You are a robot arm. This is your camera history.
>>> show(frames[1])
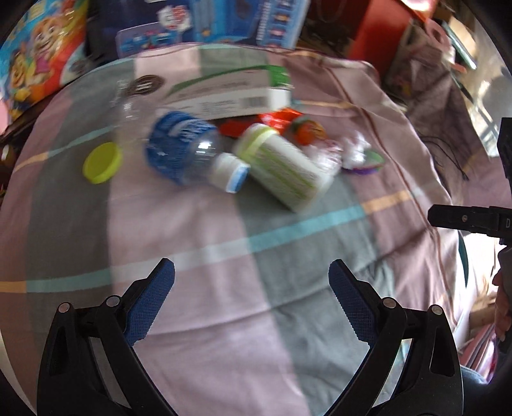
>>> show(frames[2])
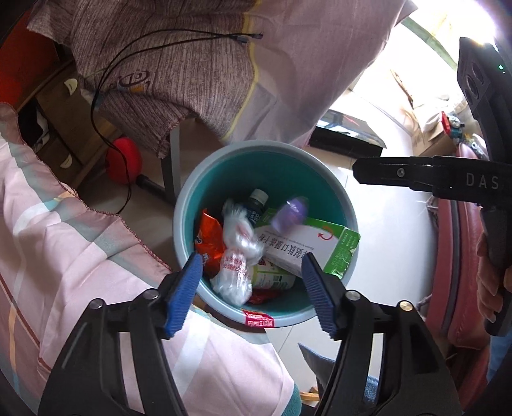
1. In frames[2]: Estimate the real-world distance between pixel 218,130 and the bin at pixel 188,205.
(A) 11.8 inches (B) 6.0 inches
B
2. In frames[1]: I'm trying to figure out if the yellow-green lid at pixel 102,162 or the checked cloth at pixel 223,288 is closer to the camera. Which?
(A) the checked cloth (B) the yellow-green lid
A
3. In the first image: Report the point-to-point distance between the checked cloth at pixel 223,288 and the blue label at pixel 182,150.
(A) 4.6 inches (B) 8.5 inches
A
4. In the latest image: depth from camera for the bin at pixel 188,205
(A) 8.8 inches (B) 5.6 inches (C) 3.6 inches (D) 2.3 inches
A
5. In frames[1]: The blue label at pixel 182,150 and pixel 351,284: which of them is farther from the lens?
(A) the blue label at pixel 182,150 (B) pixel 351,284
A
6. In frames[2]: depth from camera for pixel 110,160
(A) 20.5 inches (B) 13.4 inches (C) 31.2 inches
A
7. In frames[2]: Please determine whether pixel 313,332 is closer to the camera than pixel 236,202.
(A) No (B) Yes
A
